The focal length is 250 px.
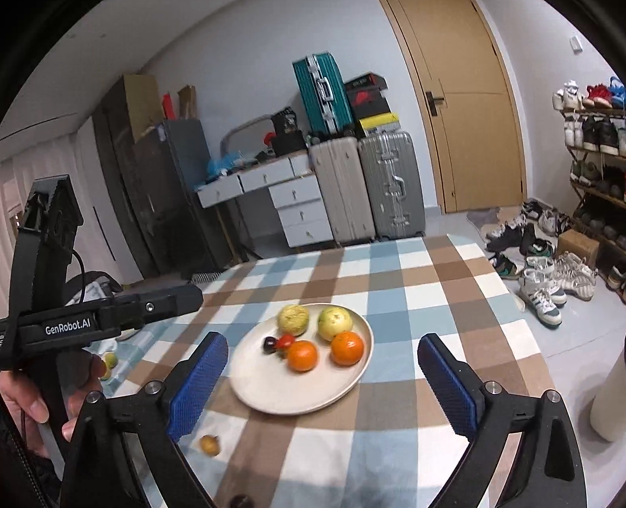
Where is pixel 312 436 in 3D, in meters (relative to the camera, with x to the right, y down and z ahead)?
(-0.002, 0.188, 0.202)

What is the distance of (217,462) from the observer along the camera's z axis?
18.2 centimetres

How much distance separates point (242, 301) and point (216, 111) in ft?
7.195

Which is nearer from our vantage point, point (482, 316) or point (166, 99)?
point (482, 316)

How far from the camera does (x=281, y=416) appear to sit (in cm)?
23.4

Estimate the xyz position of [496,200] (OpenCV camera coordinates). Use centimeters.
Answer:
(173.1, -54.3, 180.8)

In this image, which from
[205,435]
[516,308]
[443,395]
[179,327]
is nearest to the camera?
[443,395]

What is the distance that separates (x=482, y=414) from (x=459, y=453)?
0.562 feet

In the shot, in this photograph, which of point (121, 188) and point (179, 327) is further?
point (121, 188)

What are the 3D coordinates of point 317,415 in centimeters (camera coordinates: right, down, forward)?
(0.4, 17.6, 22.6)

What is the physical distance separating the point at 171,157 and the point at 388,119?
1.676 m

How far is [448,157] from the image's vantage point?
176.5cm

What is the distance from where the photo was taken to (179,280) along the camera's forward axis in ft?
6.871

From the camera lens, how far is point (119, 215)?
2.171 meters

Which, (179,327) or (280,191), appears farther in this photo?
(280,191)

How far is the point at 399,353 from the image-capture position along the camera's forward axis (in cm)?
27.7

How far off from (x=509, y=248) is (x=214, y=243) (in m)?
2.232

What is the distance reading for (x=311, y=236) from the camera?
177.8 centimetres

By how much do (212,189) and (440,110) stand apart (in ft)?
6.419

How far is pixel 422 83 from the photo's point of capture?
1522 millimetres

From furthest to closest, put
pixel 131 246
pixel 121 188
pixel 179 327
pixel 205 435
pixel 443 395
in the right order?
pixel 131 246, pixel 121 188, pixel 179 327, pixel 205 435, pixel 443 395

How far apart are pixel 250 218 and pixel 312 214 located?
0.848m

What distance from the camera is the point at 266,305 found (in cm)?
47.0
